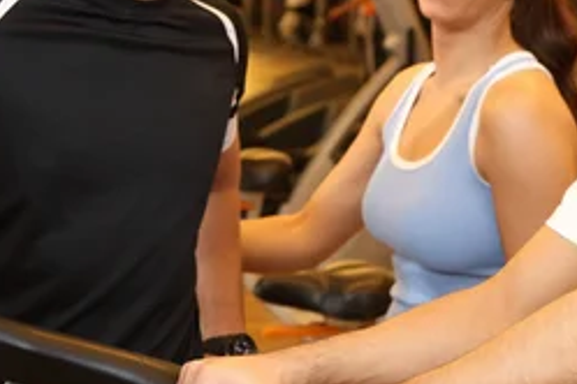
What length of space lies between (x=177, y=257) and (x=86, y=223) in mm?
139

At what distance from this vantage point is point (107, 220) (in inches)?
74.6

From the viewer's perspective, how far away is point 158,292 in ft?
6.38

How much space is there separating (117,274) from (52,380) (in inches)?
14.2

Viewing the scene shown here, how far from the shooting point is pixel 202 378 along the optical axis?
1.52 metres

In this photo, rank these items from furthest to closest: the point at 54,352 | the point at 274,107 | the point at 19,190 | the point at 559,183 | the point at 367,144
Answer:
1. the point at 274,107
2. the point at 367,144
3. the point at 559,183
4. the point at 19,190
5. the point at 54,352

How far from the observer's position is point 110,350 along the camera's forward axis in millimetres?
1552

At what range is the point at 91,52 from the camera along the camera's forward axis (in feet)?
6.33

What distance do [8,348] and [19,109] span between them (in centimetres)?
41

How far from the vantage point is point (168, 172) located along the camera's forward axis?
195 cm

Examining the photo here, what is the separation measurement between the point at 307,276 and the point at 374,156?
270 mm

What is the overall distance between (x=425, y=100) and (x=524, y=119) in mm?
295

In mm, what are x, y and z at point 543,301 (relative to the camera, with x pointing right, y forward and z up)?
(296, 1810, -128)

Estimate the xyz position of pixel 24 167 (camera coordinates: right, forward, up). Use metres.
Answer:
(-0.31, 1.87, 0.03)

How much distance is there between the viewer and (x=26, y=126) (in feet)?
6.13

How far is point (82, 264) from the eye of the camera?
6.18 ft

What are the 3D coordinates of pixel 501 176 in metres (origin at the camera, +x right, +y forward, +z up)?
(0.31, 2.29, 0.02)

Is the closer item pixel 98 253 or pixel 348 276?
pixel 98 253

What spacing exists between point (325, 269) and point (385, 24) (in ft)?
19.5

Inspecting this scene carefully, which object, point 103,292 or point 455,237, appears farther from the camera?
point 455,237

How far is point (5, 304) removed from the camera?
1896 mm

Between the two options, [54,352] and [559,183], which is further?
[559,183]

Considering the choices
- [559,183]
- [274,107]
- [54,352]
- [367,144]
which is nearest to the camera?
[54,352]
